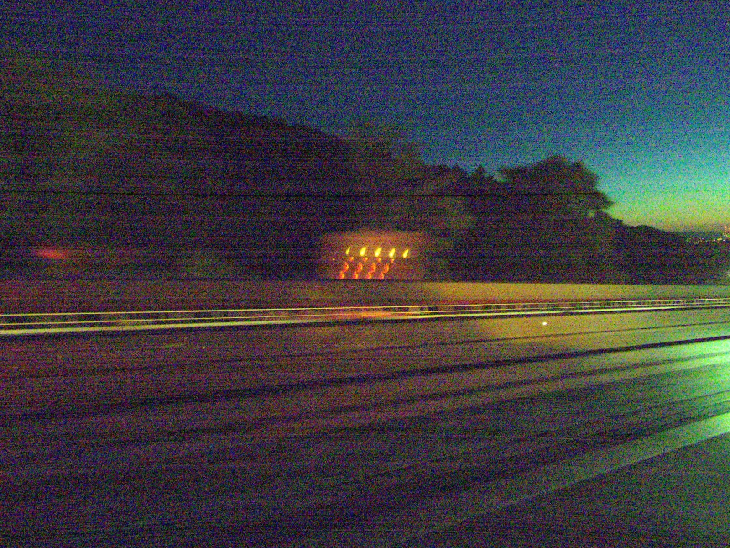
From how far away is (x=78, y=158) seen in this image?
27.5m

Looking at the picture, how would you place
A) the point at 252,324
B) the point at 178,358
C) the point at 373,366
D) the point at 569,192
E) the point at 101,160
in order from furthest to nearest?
the point at 569,192, the point at 101,160, the point at 373,366, the point at 252,324, the point at 178,358

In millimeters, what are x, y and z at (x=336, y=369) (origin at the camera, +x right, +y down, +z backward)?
(-201, 649, -3174)

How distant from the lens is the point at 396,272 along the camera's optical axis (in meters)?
8.72

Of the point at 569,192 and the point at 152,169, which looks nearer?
the point at 152,169

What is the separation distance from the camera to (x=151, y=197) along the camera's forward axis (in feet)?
125

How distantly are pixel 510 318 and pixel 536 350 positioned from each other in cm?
47

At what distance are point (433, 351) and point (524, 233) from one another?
56.3 meters

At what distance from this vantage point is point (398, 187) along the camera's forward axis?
42.6 m

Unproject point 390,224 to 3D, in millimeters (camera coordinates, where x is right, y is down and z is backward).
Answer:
(2196, -4140, -39482)

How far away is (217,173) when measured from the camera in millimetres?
48133

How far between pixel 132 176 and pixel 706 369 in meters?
38.5

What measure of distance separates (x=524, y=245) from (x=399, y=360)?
55.8 metres

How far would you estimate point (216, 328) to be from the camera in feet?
9.21

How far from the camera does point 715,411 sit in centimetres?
525

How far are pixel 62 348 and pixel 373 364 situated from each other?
1.95 m

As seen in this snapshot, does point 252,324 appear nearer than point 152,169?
Yes

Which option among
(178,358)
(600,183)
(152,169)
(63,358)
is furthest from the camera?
(600,183)

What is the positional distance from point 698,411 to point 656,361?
0.67 meters

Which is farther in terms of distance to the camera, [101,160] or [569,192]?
[569,192]

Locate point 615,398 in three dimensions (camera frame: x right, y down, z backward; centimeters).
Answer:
(307, 146, -558)

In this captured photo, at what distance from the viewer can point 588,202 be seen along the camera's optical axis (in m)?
61.0

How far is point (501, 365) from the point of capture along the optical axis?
4.39 m
